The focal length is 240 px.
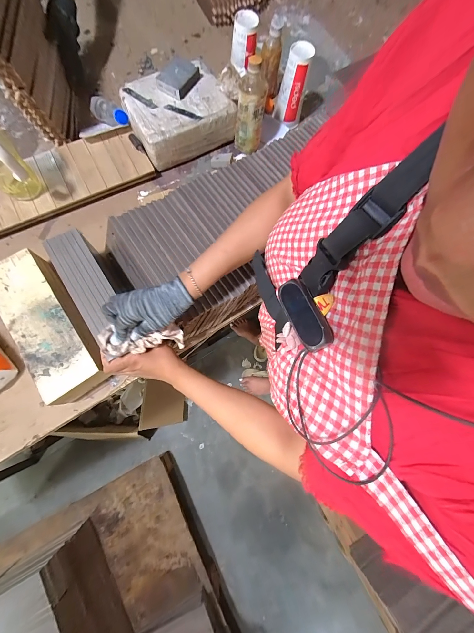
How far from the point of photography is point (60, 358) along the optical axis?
0.477 metres

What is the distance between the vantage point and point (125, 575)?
1047 mm

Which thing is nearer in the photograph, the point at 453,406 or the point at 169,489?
the point at 453,406

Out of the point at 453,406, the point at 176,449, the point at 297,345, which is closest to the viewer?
the point at 453,406

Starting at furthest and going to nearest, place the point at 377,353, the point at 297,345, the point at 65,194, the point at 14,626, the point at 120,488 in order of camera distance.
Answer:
the point at 120,488 → the point at 14,626 → the point at 65,194 → the point at 297,345 → the point at 377,353

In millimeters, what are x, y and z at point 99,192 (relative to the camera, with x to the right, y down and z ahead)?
(-369, -330, 653)

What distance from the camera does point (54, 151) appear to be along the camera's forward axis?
67.9 centimetres

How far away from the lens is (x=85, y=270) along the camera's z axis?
51.0 cm

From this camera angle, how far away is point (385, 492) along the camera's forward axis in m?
0.166

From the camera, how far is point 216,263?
0.405m

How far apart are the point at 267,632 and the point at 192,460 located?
3.040 ft

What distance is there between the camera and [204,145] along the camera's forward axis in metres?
0.704

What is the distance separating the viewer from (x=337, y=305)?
20.8cm

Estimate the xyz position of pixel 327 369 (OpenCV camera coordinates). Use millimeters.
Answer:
(77, 46, 207)

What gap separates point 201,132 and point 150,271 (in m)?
0.442

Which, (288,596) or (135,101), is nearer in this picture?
(135,101)

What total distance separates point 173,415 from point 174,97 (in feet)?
3.946

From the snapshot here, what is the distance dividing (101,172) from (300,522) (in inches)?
68.63

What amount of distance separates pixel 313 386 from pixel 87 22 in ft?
4.814

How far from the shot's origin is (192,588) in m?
1.025

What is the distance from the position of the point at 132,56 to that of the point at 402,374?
118.0 centimetres

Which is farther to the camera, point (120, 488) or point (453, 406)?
point (120, 488)

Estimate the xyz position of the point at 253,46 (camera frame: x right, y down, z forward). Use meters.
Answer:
(0.044, -0.717, 0.651)
